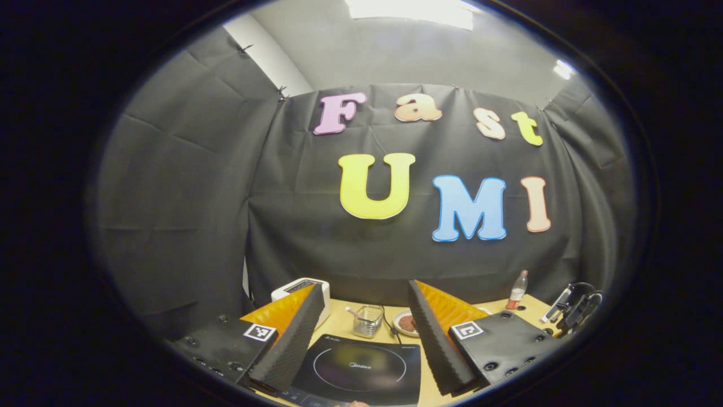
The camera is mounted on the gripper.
- Which sits in front relative to the camera, pixel (337, 151) or the table at (344, 322)? Format: JSON
- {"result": "table at (344, 322)"}
- I'd like the distance from the camera to pixel (279, 241). Measure in cm. Format: JSON
- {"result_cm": 83.0}
- Nearer to camera: pixel (299, 250), or pixel (357, 79)? Format: JSON
- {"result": "pixel (299, 250)"}
- Relative to the camera, is pixel (296, 156) farther off than pixel (368, 277)? Format: JSON
- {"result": true}
- Any idea how far the table at (344, 322) is from pixel (337, 151) (cm)? Format: JSON
- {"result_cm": 89.8}
- Pixel (347, 315) and pixel (368, 277): distance (cm)? Format: JSON
- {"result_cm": 22.2}
- depth from camera for pixel (347, 315)
Measure in cm. Format: JSON
- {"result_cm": 61.9}
